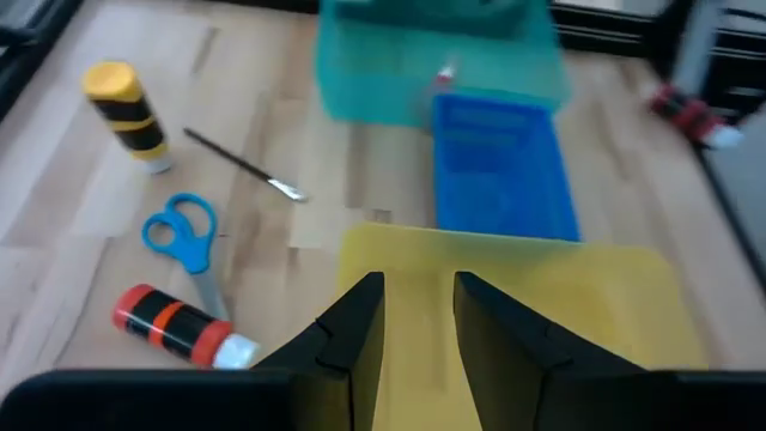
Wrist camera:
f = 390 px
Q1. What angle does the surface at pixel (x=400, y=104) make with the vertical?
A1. 1 deg

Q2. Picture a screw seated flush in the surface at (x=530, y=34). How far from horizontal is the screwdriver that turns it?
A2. 5 deg

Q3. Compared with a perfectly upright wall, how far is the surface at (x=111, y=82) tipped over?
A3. 78 deg

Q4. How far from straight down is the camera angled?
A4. 31 deg

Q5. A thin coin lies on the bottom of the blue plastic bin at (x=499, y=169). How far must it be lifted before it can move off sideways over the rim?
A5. 5.7 cm

